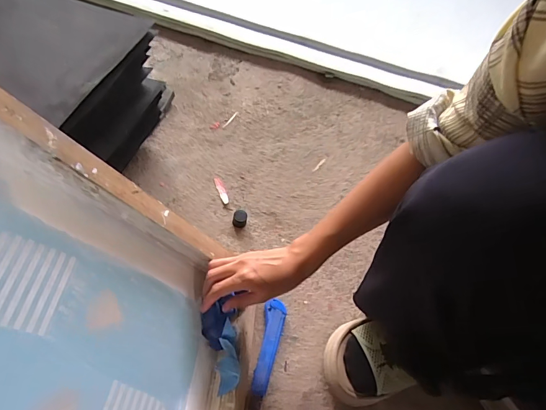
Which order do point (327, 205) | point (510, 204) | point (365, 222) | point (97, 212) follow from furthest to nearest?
point (327, 205) > point (365, 222) > point (97, 212) > point (510, 204)

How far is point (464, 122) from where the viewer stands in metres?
0.331

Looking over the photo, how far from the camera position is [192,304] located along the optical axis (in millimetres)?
452

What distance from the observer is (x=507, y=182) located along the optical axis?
0.734ft

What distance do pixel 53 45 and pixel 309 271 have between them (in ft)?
1.646

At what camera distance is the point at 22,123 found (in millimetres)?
286

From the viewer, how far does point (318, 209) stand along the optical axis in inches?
25.98

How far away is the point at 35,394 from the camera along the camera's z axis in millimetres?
278

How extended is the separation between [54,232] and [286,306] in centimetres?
35.0

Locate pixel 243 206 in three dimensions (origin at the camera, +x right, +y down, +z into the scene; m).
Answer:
(-0.056, 0.003, 0.641)

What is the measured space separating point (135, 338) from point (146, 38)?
43.1 cm

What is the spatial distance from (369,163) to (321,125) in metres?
0.134

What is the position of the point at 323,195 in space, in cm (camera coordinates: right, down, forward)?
(9.1, -1.7, 67.9)

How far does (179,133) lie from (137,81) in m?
0.174

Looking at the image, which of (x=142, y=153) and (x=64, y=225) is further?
(x=142, y=153)

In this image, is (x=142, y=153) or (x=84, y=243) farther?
(x=142, y=153)

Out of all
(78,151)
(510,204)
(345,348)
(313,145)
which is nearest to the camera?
(510,204)

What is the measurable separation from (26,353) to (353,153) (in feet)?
2.093

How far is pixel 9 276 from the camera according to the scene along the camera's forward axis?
0.930 feet

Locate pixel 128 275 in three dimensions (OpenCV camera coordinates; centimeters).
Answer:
(-16.2, 7.9, 38.2)

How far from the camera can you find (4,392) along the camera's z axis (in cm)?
26.0

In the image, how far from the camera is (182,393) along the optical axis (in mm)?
408

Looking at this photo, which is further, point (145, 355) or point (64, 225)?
point (145, 355)
